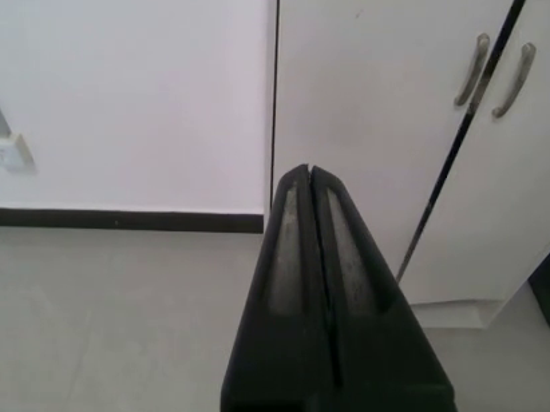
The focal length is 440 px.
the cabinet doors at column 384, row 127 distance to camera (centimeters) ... 61.4
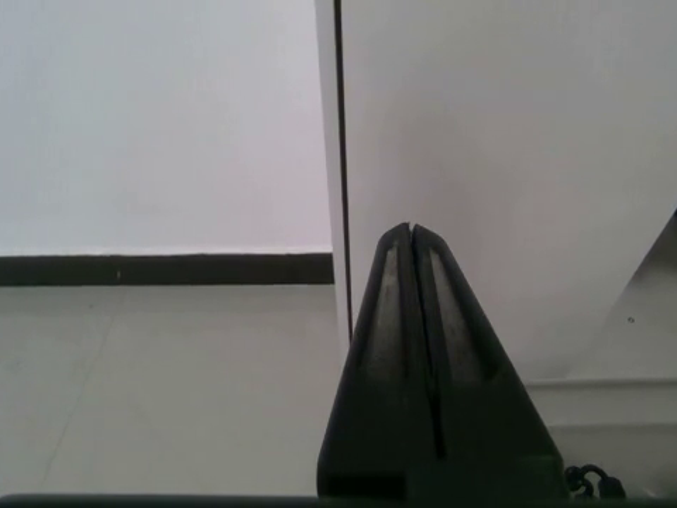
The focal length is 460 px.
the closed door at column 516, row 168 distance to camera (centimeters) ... 30.2
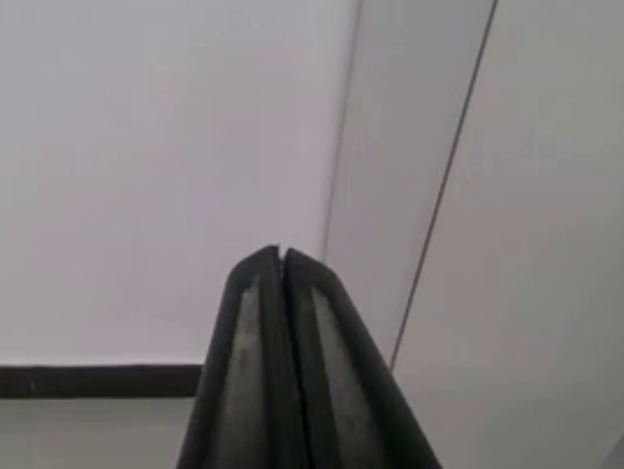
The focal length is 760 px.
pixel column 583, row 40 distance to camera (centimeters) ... 46.6
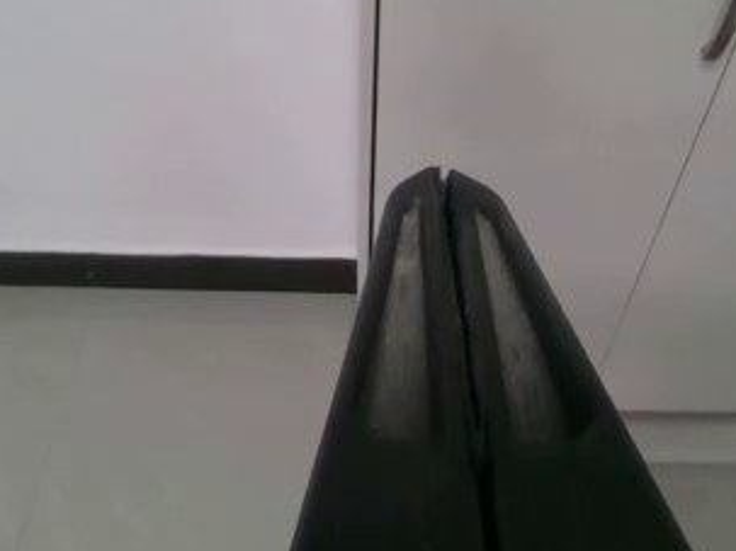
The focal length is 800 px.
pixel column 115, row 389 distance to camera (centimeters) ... 116.8
